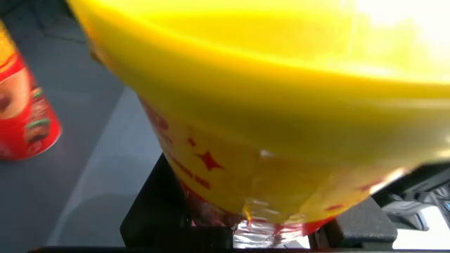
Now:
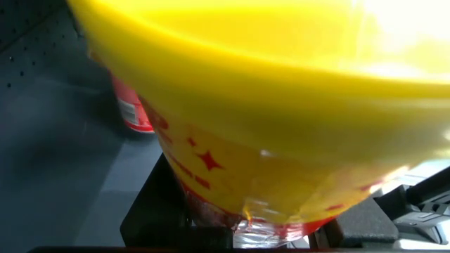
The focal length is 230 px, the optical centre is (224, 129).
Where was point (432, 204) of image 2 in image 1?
[414, 192]
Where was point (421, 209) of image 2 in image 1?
[403, 198]
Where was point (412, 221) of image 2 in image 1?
[395, 210]
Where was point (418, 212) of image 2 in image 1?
[401, 201]
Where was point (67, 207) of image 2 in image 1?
[29, 221]
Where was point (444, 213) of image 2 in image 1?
[425, 201]
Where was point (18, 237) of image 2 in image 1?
out of view
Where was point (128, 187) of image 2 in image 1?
[99, 195]
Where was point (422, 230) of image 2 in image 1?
[405, 219]
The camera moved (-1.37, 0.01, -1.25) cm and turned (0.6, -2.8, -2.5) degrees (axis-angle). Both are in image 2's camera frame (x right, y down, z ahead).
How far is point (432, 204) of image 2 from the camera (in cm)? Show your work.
In image 1: (414, 192)
Lens distortion: small
Without the rotation = (414, 192) rotated by (-0.6, 2.8, 2.5) degrees = (431, 206)
Parallax in y = 206 - 204 = 2 px, too small to triangulate
Estimated depth ≈ 35.3 cm
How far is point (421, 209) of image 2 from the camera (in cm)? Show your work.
In image 1: (403, 198)
Lens distortion: small
Without the rotation = (403, 198) rotated by (-0.6, 2.8, 2.5) degrees = (419, 212)
Parallax in y = 212 - 209 = 3 px, too small to triangulate
Estimated depth ≈ 35.6 cm
